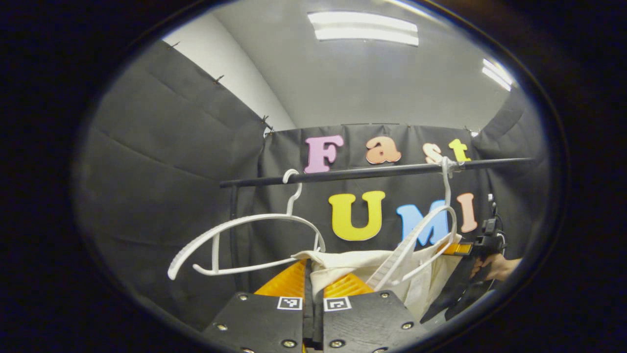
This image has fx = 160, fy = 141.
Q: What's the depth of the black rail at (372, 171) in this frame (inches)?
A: 9.6 in.
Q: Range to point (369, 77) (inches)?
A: 56.4 in.
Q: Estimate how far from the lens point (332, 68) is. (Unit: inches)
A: 54.7 in.
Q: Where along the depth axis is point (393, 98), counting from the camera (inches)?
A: 65.3 in.
